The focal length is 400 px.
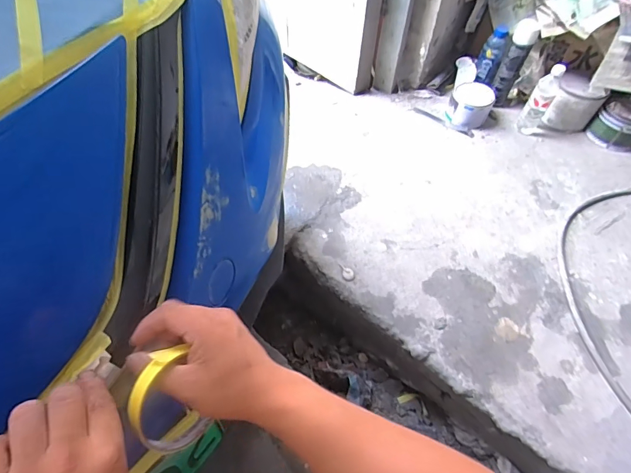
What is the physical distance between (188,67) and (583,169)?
1.333 meters

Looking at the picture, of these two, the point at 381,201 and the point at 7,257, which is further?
the point at 381,201

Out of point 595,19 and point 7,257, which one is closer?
point 7,257

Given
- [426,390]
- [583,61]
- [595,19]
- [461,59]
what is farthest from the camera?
[461,59]

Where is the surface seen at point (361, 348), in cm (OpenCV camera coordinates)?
(12.0, 29.7, 108.3)

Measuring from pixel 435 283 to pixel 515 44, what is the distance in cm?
83.7

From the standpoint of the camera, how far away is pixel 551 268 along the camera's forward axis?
3.476 feet

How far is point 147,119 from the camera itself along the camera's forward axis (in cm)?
35.0

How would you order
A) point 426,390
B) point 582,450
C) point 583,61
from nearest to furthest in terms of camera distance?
1. point 582,450
2. point 426,390
3. point 583,61

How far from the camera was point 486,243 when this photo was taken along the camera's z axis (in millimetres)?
1096

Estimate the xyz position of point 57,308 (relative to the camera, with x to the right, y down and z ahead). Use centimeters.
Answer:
(-19.6, 5.4, 29.5)

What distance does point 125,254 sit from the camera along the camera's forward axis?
1.120 ft

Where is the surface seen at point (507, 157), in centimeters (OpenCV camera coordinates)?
(60.8, -25.3, 131.1)

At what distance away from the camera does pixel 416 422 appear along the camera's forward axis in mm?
994

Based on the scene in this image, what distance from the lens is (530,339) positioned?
94.6 centimetres

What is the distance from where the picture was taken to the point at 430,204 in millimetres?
1164

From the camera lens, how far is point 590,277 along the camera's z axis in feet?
3.468

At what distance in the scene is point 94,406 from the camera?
27.7 centimetres

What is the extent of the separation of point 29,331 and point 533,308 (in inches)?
40.08

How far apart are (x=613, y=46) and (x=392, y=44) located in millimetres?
620

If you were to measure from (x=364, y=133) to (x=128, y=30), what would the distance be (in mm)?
1077

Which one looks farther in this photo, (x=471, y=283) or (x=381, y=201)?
(x=381, y=201)

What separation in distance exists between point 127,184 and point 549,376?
0.938 m
